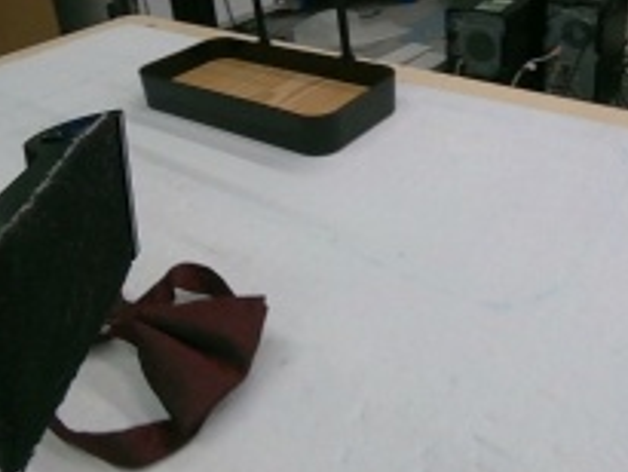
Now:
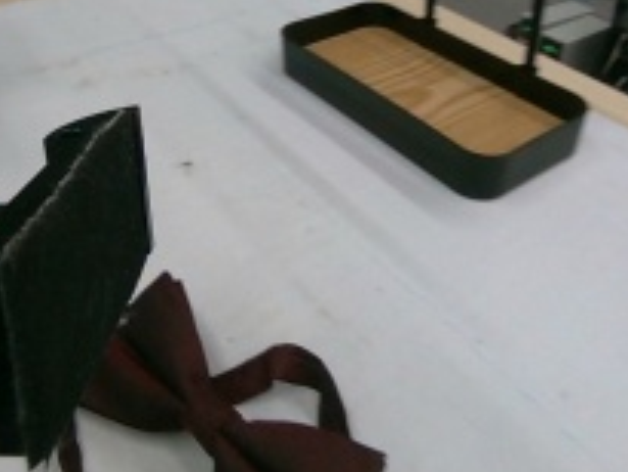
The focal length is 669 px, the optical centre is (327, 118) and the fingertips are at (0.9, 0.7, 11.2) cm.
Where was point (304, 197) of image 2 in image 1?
[181, 183]
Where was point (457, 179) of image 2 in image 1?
[301, 143]
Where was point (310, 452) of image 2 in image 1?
[208, 312]
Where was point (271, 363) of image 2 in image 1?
[172, 280]
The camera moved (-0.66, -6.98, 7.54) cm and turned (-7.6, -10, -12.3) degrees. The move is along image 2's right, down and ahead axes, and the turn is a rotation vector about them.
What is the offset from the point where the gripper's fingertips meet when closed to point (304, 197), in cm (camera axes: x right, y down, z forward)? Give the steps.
Match in image 1: (181, 183)
Lens distortion: small
With the camera's turn undone = (181, 183) rotated by (7.6, 10, 12.3) degrees = (299, 75)
Shift in y = 75 − 197 = -122 px
Pixels from centre = 75 − 118 = -43 px
Depth = (focal length × move down − pixels from centre × move ahead) / shift = (669 × (-6.98) − (-43) × 7.54) / (-122) = (-4669.62 − (-324.22)) / (-122) = -4345.4 / (-122) = 35.6 cm
Right of the camera = (x − centre x) × depth / focal length = (304 − 327) × 35.6 / 669 = -1.2 cm
Down from the camera = (y − centre y) × depth / focal length = (197 − 118) × 35.6 / 669 = 4.2 cm
Offset = (right, down, depth) − fingertips = (-1.2, 4.2, 35.6) − (0.9, 0.7, 11.2) = (-2.1, 3.5, 24.4) cm
Between the fingers? no
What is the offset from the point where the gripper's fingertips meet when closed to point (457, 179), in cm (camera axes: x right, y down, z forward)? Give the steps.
Match in image 1: (301, 143)
Lens distortion: small
With the camera's turn undone = (301, 143) rotated by (7.6, 10, 12.3) degrees = (423, 61)
Shift in y = 61 − 179 = -118 px
Pixels from centre = 61 − 118 = -57 px
Depth = (focal length × move down − pixels from centre × move ahead) / shift = (669 × (-6.98) − (-57) × 7.54) / (-118) = (-4669.62 − (-429.78)) / (-118) = -4239.84 / (-118) = 35.9 cm
Right of the camera = (x − centre x) × depth / focal length = (457 − 327) × 35.9 / 669 = 7.0 cm
Down from the camera = (y − centre y) × depth / focal length = (179 − 118) × 35.9 / 669 = 3.3 cm
Offset = (right, down, depth) − fingertips = (7.0, 3.3, 35.9) − (0.9, 0.7, 11.2) = (6.1, 2.6, 24.7) cm
Between the fingers? no
